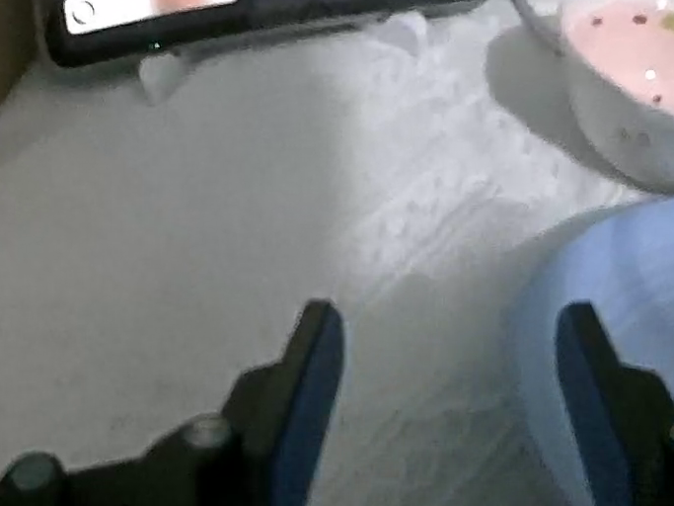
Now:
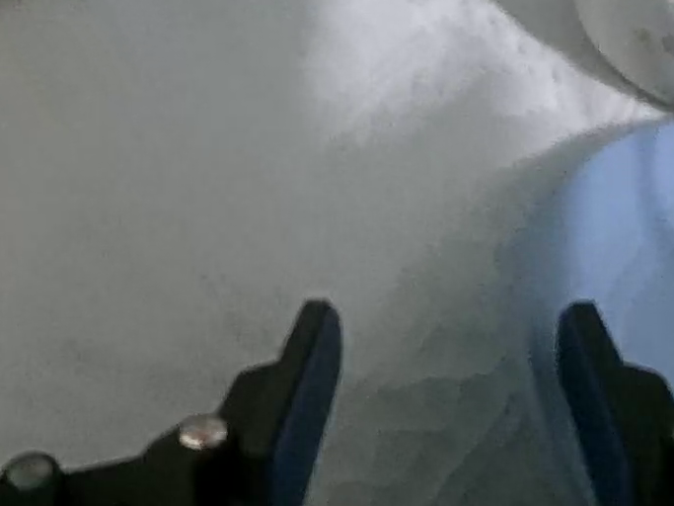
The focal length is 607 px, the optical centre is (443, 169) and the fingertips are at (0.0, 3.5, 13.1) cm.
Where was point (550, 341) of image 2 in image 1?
[548, 358]
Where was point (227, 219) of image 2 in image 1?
[283, 286]
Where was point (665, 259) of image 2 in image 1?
[644, 315]
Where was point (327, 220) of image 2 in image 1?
[364, 288]
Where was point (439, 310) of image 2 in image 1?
[454, 359]
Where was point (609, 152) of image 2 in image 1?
[597, 228]
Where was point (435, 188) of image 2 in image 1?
[452, 262]
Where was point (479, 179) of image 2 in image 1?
[488, 255]
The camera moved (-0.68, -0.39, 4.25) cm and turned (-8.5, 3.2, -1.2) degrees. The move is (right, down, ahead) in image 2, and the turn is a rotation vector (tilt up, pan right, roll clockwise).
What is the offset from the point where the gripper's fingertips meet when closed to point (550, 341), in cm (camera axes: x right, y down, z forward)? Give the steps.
In image 1: (548, 358)
Lens distortion: too large to triangulate
Depth ~ 12.3 cm
Right of the camera = (x - centre x) * depth / focal length = (550 - 443) * 12.3 / 607 = 2.2 cm
Down from the camera = (y - centre y) * depth / focal length = (341 - 169) * 12.3 / 607 = 3.5 cm
Offset = (right, down, depth) - fingertips = (2.2, 3.5, 12.3) - (0.0, 3.5, 13.1) = (2.2, 0.0, -0.8) cm
Between the fingers? maybe
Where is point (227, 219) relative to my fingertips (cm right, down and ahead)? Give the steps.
In image 1: (283, 286)
Lens distortion: too large to triangulate
Depth ~ 16.1 cm
Right of the camera ~ -6.0 cm
Down from the camera ~ 1.4 cm
Offset = (right, down, depth) - fingertips = (-6.0, 1.4, 16.1) - (0.0, 3.5, 13.1) = (-6.0, -2.1, 3.0) cm
Between the fingers? no
